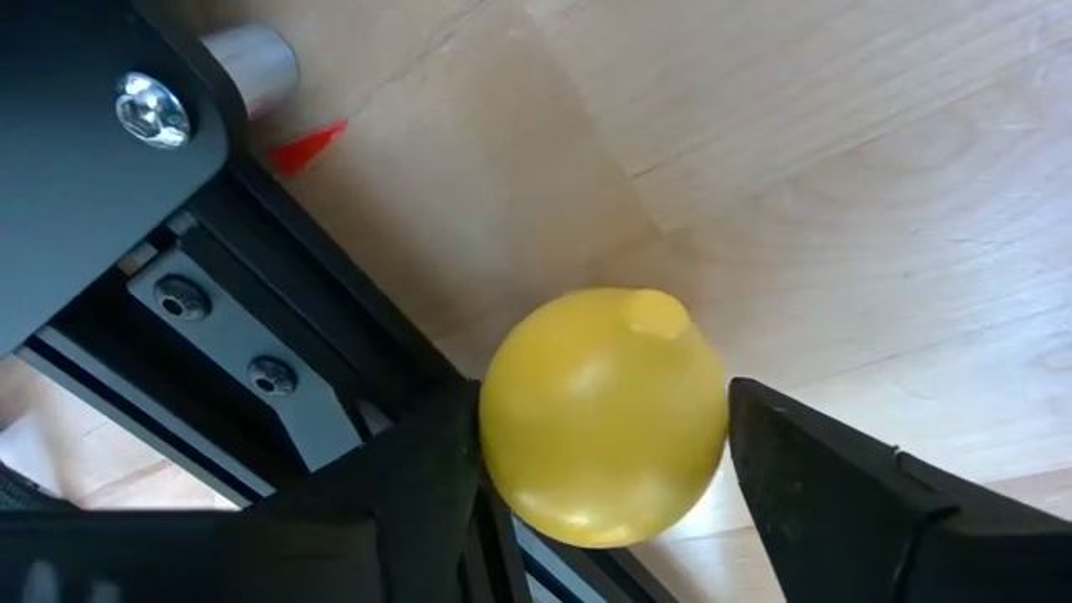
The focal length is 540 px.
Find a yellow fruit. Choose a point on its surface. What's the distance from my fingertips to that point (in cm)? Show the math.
Where the fingertips would meet: pixel (591, 401), depth: about 11.0 cm
Yellow fruit: pixel (605, 416), depth: about 8.6 cm
Forward = object depth - fingertip depth = 8.6 - 11.0 = -2.4 cm
Right of the fingertips: about 0.0 cm
Down from the fingertips: about -0.2 cm
Total distance = sqrt(forward^2 + right^2 + down^2) = sqrt((-2.4)^2 + 0.0^2 + (-0.2)^2) = 2.4 cm
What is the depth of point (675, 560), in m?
0.172
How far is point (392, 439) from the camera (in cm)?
7.5
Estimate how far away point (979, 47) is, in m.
0.076
